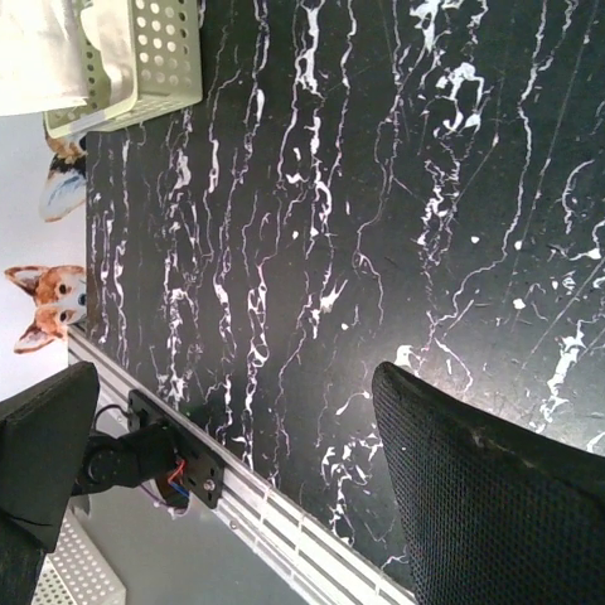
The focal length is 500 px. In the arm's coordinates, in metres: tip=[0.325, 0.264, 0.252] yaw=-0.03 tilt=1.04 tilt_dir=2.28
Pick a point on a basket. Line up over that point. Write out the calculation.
Basket: at (163, 38)
Spot straight below the gripper: (527, 299)
Gap right in the image ≈ -0.298 m
Gap up in the image ≈ 0.208 m
Image right, in the arm's axes = (cos(yaw), sin(yaw)) = (cos(-0.03), sin(-0.03)) = (1.000, -0.030)
Image up, in the arm's axes = (-sin(yaw), cos(yaw)) = (0.030, 1.000)
Move = gap right × image right + gap up × image up = -0.298 × (1.000, -0.030) + 0.208 × (0.030, 1.000) = (-0.292, 0.217) m
Goal = tip + move = (0.325, 0.264) + (-0.292, 0.217) = (0.033, 0.481) m
Length of the move = √((-0.292)² + 0.217²) = 0.364 m
Lined up already (within 0.02 m)? 0.364 ≥ 0.02, so no
